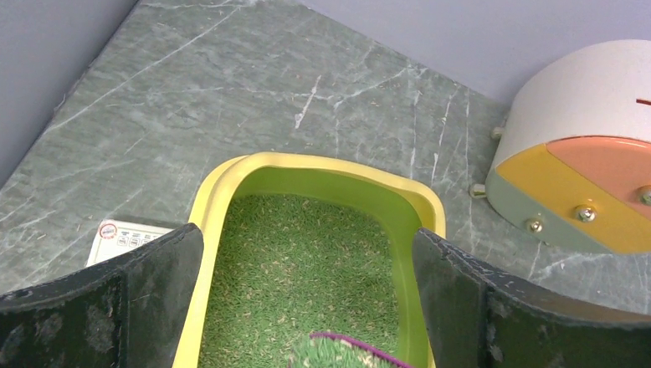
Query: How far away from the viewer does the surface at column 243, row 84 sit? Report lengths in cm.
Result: 52.8cm.
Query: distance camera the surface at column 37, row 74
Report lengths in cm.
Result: 40.9cm.
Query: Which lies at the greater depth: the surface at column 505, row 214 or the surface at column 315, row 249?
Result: The surface at column 505, row 214.
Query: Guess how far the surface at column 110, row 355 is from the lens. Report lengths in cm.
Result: 8.3cm.
